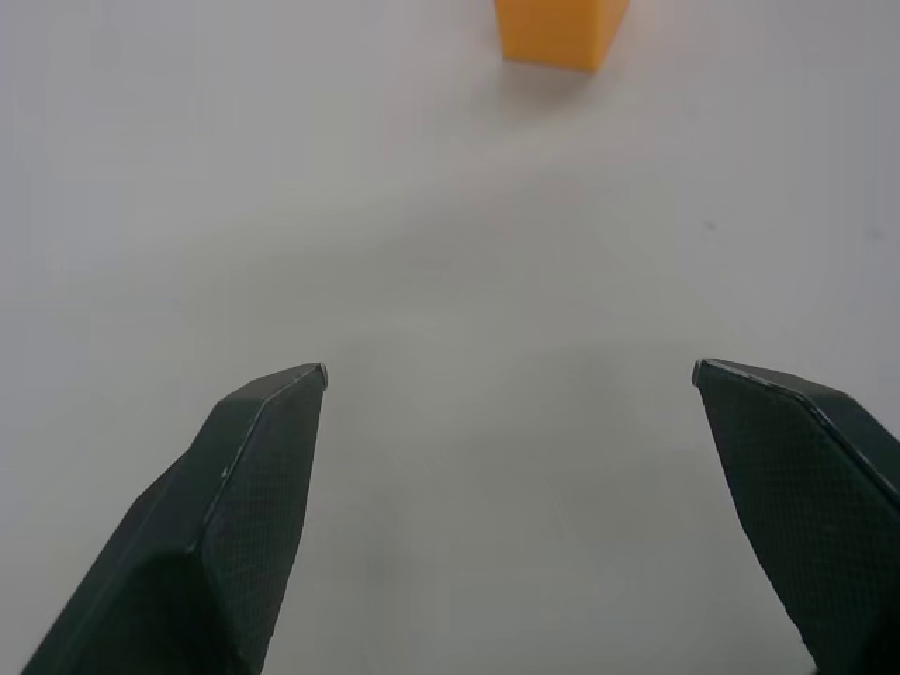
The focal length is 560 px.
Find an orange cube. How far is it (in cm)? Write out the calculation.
Pixel: (561, 28)
Opposite edges: (499, 36), (613, 36)
Size in the image = 613 - 499 = 114 px
Actual size ≈ 3.2 cm
Distance from the camera = focal length * actual size / size in the image = 560 * 3.2 / 114 = 15.7 cm
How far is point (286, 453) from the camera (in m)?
0.078
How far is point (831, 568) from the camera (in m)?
0.065
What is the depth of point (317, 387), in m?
0.096
